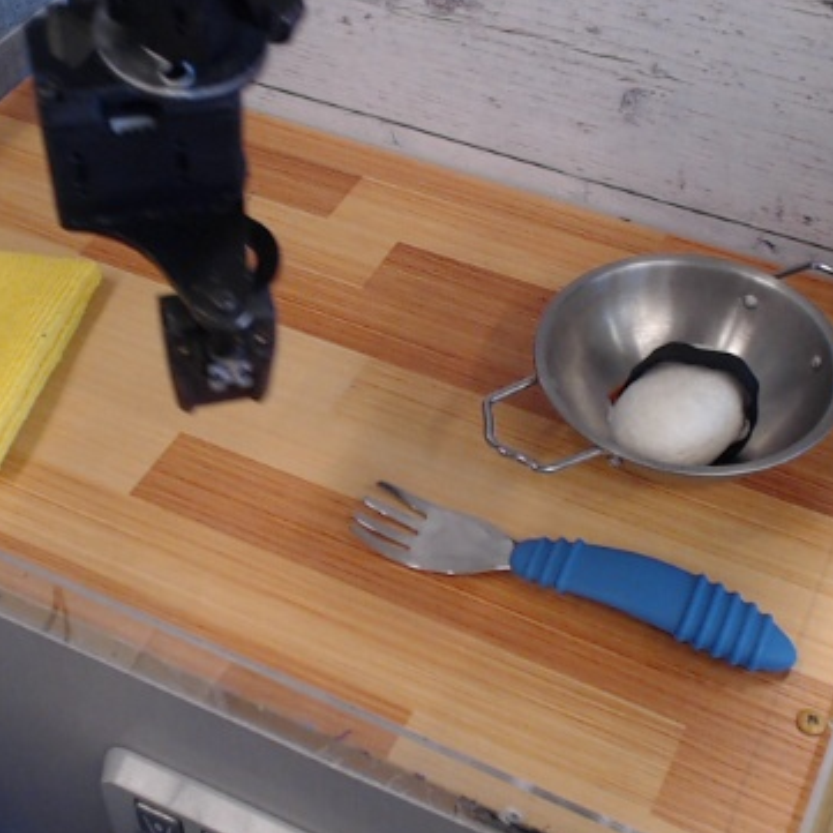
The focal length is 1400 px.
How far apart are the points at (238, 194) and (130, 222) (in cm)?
2.8
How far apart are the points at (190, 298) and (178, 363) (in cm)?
2.8
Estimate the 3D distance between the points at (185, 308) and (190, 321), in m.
0.004
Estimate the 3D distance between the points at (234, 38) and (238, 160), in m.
0.037
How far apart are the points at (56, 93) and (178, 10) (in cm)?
3.5
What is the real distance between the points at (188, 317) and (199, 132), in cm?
4.7
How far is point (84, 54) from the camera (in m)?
0.317
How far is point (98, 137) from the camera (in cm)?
32.5
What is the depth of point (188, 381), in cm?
38.5
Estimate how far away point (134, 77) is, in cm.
31.2
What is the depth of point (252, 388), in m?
0.388
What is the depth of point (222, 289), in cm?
33.9
